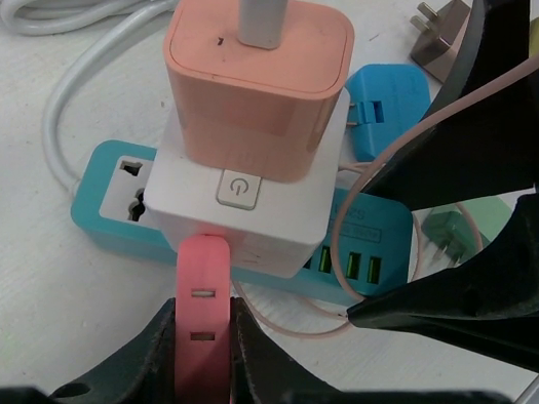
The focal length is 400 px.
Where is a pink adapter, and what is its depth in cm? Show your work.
Pixel: (255, 106)
Endpoints: (168, 66), (336, 100)
Apparent size = √((336 − 168)² + (100 − 66)²) = 171 px
Actual size ≈ 3.9 cm
Depth = focal length × actual size / apparent size = 400 × 3.9 / 171 = 9.1 cm
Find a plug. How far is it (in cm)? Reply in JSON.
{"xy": [436, 46], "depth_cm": 26.7}
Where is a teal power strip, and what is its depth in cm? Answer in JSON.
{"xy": [375, 239], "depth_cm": 18.1}
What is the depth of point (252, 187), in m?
0.124
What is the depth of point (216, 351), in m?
0.116
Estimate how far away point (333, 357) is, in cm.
25.3
